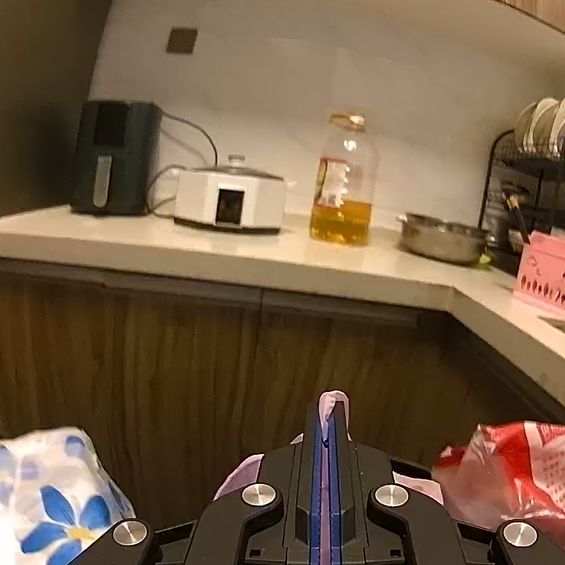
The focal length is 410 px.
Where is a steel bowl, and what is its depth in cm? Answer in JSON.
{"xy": [443, 239], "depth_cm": 105.4}
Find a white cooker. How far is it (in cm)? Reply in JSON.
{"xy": [230, 199], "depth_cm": 86.7}
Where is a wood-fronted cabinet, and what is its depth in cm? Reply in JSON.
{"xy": [196, 371], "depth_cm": 73.3}
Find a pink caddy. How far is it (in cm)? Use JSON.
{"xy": [557, 276], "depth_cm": 67.3}
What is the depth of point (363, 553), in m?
0.071
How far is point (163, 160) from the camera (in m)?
1.097
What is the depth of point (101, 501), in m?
0.311
